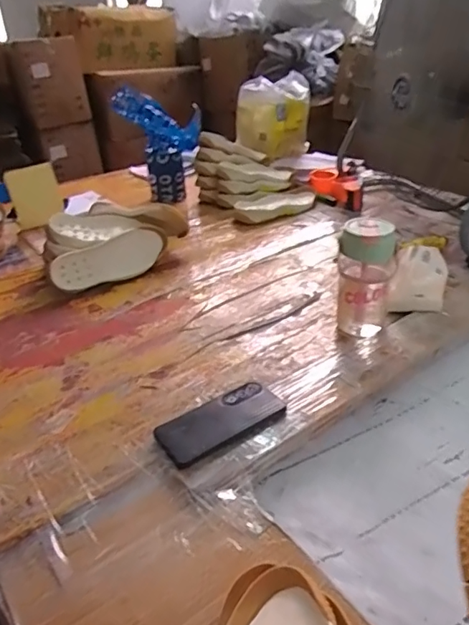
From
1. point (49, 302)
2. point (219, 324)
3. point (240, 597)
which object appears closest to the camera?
point (240, 597)

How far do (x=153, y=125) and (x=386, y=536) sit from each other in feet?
3.99

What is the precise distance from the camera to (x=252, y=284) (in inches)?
40.09

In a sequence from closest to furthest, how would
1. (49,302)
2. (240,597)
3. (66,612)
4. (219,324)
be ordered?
(240,597) < (66,612) < (219,324) < (49,302)

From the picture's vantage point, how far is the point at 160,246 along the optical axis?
1.05 metres

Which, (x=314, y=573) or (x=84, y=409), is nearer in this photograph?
(x=314, y=573)

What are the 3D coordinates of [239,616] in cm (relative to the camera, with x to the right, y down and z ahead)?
(0.4, 24.7, 40.4)

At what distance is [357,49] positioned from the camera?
2.59 meters

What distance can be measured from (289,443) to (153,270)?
57.5 cm

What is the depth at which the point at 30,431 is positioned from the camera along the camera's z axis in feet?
2.22

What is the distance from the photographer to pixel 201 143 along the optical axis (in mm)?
1426

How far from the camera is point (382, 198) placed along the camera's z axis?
1.40 m

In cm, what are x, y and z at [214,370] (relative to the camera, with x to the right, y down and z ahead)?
(-3.1, 8.9, 77.2)

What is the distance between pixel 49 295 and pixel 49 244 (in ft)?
0.35

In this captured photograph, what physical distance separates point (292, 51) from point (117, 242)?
80.40 inches

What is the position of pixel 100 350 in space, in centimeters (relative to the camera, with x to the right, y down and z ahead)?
(-22.3, 6.4, 83.2)

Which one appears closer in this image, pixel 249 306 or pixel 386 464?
pixel 386 464

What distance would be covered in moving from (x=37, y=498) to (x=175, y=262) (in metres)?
0.65

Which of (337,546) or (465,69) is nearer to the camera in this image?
(337,546)

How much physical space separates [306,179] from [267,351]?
0.84m

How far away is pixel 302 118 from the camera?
168.4 cm

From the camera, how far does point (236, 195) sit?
145.3 cm

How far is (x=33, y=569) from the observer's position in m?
0.51
